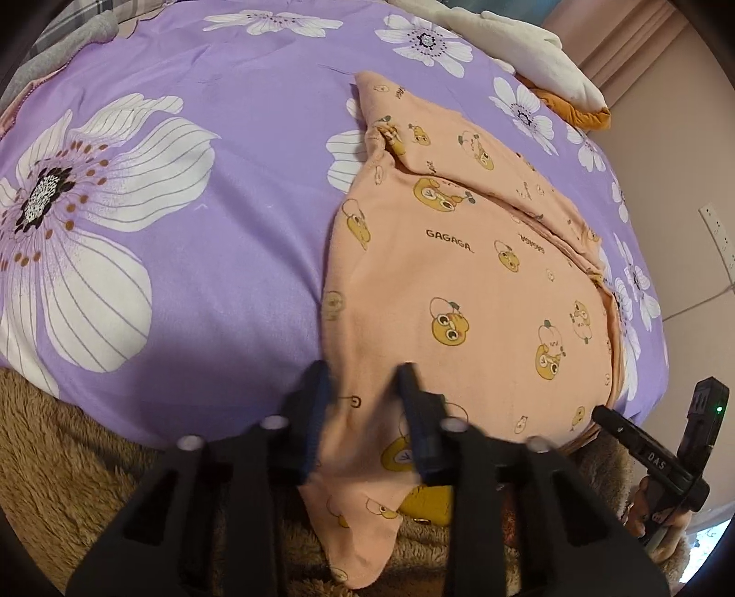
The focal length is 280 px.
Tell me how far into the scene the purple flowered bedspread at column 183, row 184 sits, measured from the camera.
About 11.0 cm.

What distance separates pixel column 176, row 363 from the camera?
About 8.9 cm.

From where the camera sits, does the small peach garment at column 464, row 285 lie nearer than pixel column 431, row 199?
Yes.

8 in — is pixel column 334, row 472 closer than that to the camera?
Yes.

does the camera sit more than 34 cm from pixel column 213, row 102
No.

